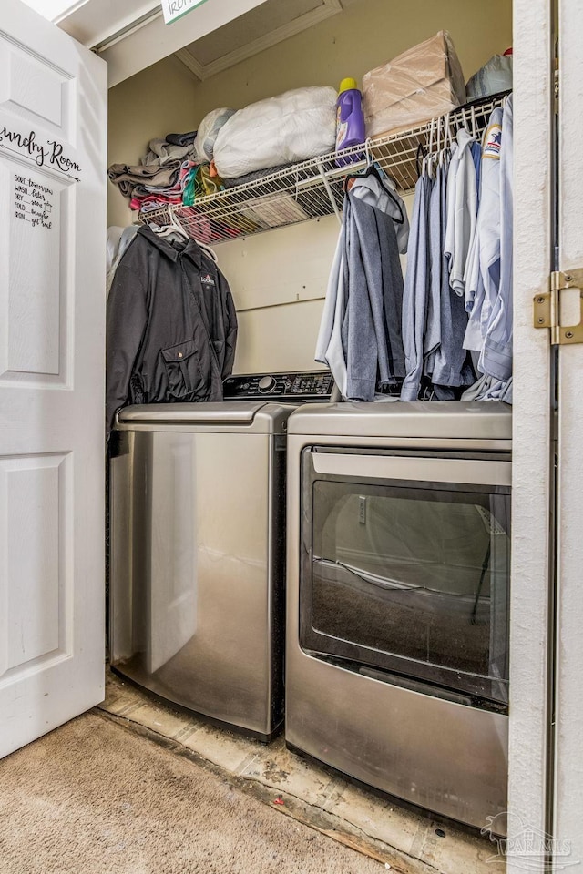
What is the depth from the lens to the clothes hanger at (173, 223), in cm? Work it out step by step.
Edge pixels: (168, 205), (189, 239)
True size across the line of sight ≈ 16.4 cm
Size in pixels = √((189 - 168)² + (239 - 205)²) = 40 px
Focal length ≈ 460 px
Distance = focal length · true size / size in pixels = 460 · 16.4 / 40 = 188.6 cm
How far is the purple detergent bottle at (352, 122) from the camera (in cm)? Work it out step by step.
Edge pixels: (349, 78), (349, 164)
True size across the line of sight ≈ 29.0 cm
Size in pixels = 164 - 78 = 86 px
Distance = focal length · true size / size in pixels = 460 · 29.0 / 86 = 155.1 cm
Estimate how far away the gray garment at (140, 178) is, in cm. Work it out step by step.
Edge pixels: (108, 177), (179, 176)
True size across the line of sight ≈ 31.1 cm
Size in pixels = √((179 - 108)² + (177 - 176)²) = 71 px
Distance = focal length · true size / size in pixels = 460 · 31.1 / 71 = 201.5 cm
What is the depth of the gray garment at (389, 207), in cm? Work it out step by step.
Edge pixels: (349, 184), (406, 252)
True size across the line of sight ≈ 27.7 cm
Size in pixels = √((406 - 349)² + (252 - 184)²) = 89 px
Distance = focal length · true size / size in pixels = 460 · 27.7 / 89 = 143.2 cm
